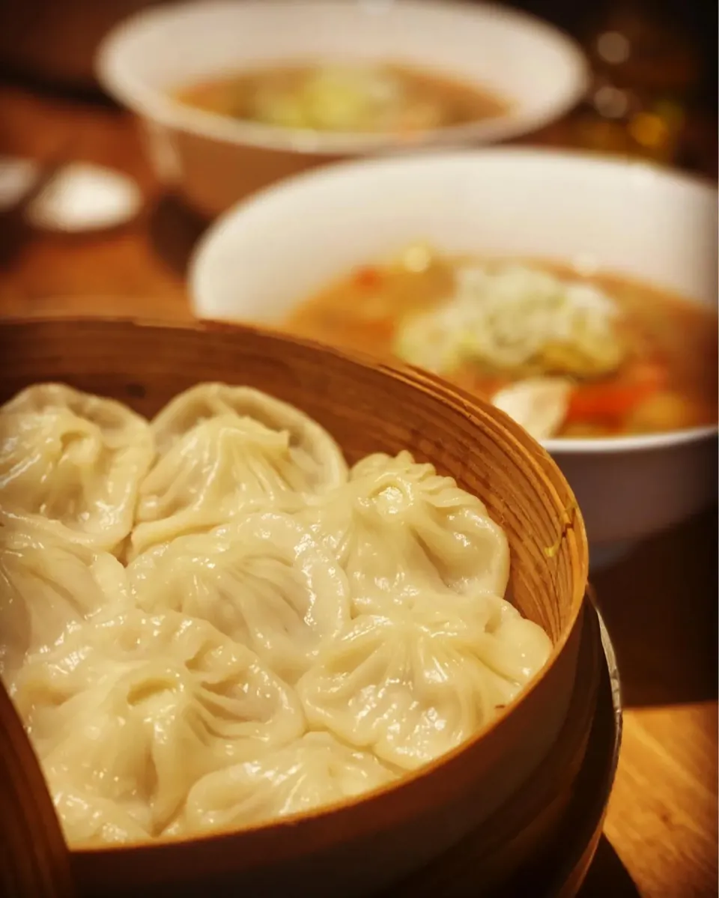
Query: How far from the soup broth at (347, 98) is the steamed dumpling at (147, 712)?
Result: 35.5 cm.
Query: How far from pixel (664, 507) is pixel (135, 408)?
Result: 13.2 cm.
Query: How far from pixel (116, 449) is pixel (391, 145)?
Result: 20.0 cm.
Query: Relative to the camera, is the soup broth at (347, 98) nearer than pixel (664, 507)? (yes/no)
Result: No.
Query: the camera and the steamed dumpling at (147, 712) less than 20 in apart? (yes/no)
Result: Yes.
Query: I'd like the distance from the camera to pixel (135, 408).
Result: 35.6 cm.
